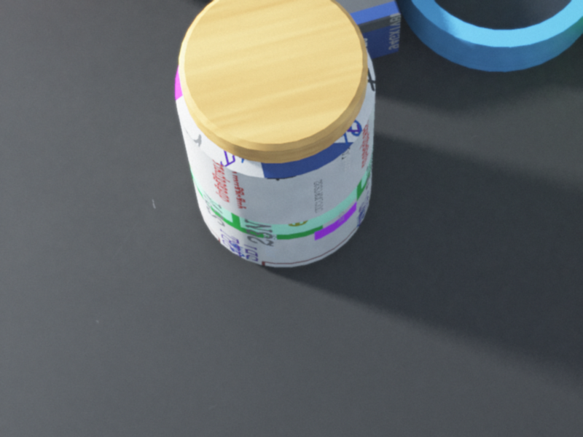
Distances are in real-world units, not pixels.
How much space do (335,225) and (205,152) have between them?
8.3cm

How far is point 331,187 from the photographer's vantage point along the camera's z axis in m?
0.617

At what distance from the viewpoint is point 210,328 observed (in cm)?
68.1

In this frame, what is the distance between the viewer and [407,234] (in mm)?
694

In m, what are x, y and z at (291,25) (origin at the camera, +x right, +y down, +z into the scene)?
(0.000, -0.070, 0.592)

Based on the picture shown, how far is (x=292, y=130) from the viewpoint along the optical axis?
577 millimetres

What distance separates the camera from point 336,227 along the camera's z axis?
66.0cm

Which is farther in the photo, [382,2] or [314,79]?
[382,2]

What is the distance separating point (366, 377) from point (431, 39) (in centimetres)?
15.4

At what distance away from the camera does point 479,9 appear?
731 mm

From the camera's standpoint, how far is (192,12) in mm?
734

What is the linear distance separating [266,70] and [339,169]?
0.049 m

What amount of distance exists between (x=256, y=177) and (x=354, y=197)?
6.8cm

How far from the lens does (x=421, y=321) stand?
2.230 feet

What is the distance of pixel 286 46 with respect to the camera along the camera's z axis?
58.9cm

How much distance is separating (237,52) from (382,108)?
14.0 centimetres

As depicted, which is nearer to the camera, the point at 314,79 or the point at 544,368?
the point at 314,79

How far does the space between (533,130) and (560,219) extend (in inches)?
1.68

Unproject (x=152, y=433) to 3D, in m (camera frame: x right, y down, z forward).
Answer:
(-0.057, 0.088, 0.666)

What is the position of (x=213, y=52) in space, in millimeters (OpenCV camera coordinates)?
(-28, -60, 589)

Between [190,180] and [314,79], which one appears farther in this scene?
[190,180]
